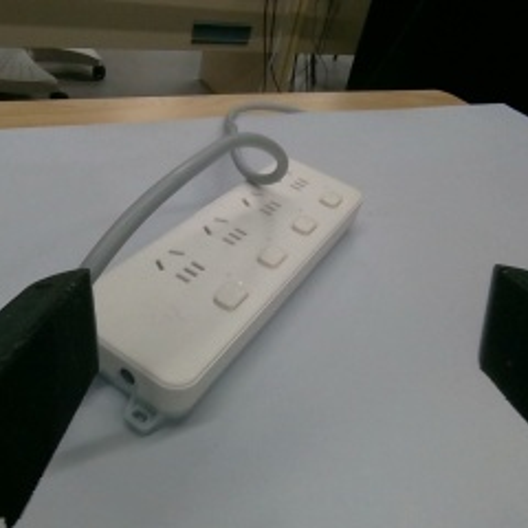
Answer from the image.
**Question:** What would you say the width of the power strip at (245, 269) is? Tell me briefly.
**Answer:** Around 73 mm across.

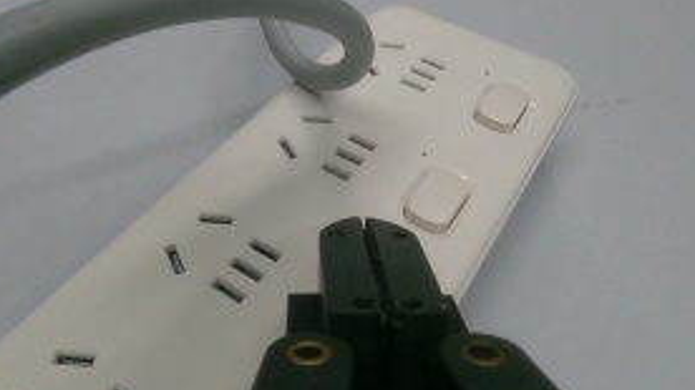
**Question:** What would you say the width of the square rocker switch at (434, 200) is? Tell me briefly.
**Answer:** Around 11 mm across.

